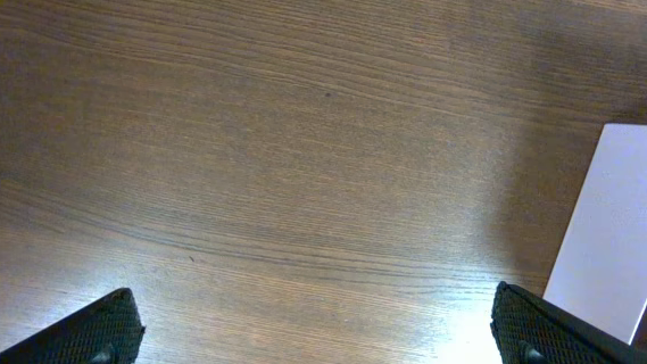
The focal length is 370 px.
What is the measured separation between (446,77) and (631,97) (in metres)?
0.159

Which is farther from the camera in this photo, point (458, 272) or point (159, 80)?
point (458, 272)

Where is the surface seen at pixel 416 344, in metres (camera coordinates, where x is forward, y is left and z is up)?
(0.360, -0.091, -0.157)

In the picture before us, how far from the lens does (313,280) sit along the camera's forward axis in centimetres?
34.9

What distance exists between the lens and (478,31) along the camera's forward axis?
0.996ft

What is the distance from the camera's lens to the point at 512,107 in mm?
315

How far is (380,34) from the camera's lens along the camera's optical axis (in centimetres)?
30.6

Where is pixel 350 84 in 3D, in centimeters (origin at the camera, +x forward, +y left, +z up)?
(31.4, -2.3, 8.3)

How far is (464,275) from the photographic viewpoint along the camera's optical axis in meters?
0.346

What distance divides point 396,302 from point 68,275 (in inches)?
12.41

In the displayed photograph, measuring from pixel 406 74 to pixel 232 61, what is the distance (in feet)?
0.486

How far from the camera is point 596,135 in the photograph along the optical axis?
1.046ft

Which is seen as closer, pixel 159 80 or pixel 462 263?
pixel 159 80

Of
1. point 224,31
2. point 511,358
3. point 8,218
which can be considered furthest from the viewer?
point 8,218

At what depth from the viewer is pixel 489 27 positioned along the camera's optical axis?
0.303m

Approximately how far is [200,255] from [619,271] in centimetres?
34.0

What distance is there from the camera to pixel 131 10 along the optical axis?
0.998 feet

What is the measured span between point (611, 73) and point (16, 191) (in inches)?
21.16

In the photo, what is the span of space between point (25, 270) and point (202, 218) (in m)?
0.184

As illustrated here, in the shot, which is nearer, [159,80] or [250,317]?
[159,80]

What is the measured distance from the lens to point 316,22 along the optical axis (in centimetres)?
30.5

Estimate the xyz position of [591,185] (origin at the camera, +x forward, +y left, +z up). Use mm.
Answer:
(317, -231, -3)

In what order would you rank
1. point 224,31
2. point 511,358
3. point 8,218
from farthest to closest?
point 8,218
point 224,31
point 511,358
